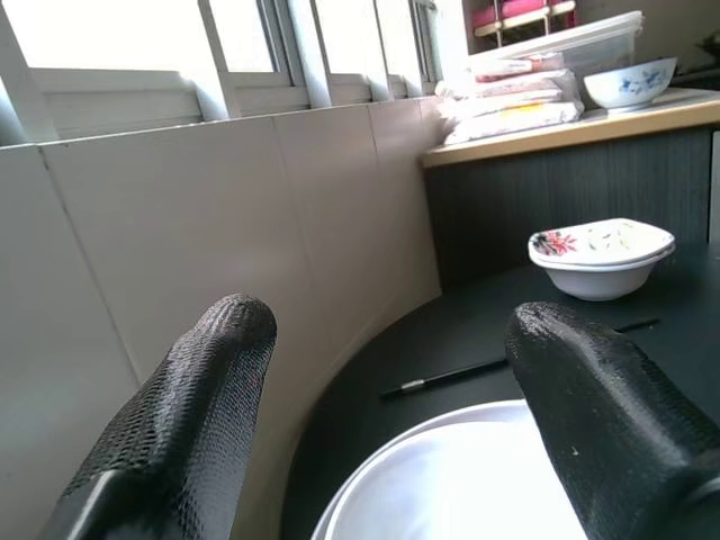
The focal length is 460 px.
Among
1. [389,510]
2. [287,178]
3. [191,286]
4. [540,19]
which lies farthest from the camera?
[540,19]

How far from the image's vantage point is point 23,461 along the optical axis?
0.705ft

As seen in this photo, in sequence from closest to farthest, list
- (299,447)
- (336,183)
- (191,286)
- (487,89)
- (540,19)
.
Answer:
1. (191,286)
2. (299,447)
3. (336,183)
4. (487,89)
5. (540,19)

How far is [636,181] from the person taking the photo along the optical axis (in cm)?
61.6

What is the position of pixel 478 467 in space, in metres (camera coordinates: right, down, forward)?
(0.064, 0.110, 0.250)

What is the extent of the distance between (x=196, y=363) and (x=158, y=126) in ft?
1.25

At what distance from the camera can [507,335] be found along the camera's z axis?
102mm

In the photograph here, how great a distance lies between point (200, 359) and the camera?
0.07 m

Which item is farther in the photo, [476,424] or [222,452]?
[476,424]

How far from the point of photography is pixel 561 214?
67.8 centimetres

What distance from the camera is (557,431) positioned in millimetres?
79

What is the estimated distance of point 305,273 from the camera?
1.412ft

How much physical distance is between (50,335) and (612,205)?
0.67 m

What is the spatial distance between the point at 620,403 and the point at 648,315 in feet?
1.47

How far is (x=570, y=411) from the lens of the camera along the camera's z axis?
2.92 inches

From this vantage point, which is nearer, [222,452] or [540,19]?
[222,452]

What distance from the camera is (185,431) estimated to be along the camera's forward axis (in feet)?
0.20

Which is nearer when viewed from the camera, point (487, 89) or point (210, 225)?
point (210, 225)

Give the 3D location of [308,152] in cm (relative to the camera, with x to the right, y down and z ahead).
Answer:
(-5.4, -11.5, 44.4)

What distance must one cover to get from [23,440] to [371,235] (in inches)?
16.01

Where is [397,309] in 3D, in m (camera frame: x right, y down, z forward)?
(0.047, 0.056, 0.628)

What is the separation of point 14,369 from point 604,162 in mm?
677

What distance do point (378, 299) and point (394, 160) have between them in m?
0.21
